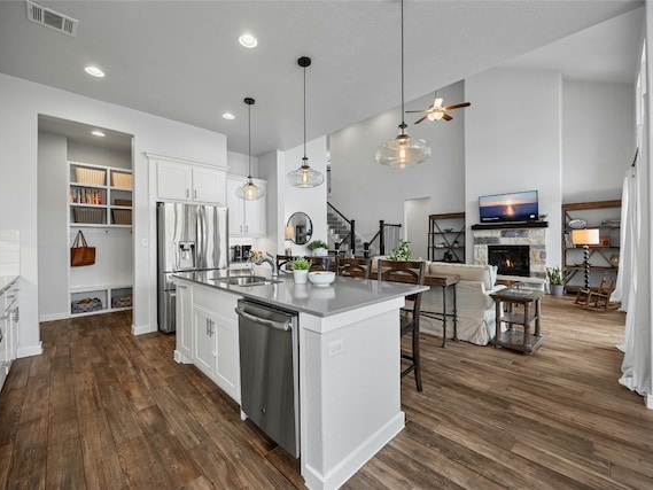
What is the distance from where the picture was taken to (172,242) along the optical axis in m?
4.07

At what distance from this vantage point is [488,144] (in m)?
7.63

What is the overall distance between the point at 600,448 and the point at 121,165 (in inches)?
274

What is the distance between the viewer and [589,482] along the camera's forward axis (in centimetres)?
158

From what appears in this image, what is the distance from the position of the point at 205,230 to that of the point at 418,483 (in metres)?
3.91

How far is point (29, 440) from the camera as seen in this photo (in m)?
1.80

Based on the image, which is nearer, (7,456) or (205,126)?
(7,456)

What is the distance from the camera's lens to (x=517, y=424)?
2058mm

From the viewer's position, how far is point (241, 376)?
197cm

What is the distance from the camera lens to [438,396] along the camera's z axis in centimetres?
240

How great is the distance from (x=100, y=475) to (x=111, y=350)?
85.7 inches

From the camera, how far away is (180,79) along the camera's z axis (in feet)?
10.9

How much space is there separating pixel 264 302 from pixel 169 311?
2882 millimetres

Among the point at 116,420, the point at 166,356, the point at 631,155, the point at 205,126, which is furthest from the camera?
the point at 631,155

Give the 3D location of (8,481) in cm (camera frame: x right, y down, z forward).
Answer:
(-168, 124, 148)

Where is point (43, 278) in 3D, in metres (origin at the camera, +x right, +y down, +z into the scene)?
(-4.39, 0.51, 4.38)

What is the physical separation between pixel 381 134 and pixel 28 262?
948 centimetres

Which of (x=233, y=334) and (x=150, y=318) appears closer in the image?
(x=233, y=334)

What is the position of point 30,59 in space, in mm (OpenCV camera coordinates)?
(-2980, -1867, 2840)

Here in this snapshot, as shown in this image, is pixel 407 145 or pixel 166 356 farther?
pixel 166 356

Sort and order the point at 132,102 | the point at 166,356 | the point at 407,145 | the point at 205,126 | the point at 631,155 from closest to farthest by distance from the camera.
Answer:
the point at 407,145 < the point at 166,356 < the point at 132,102 < the point at 205,126 < the point at 631,155

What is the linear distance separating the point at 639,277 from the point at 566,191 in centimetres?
563

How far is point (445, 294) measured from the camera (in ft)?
12.4
